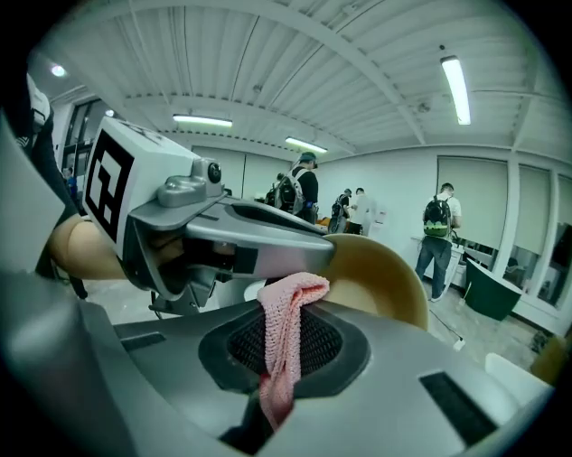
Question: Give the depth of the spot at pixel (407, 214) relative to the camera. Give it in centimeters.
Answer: Somewhere near 247.8 cm.

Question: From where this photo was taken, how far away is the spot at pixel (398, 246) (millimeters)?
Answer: Its depth is about 2632 mm.

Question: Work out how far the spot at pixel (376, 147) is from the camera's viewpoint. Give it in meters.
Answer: I'd estimate 2.806 m.

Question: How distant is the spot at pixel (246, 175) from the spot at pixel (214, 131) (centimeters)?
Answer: approx 170.7 cm

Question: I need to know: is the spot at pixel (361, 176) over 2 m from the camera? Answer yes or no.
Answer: Yes

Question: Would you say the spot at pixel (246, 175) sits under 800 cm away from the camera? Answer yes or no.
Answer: Yes

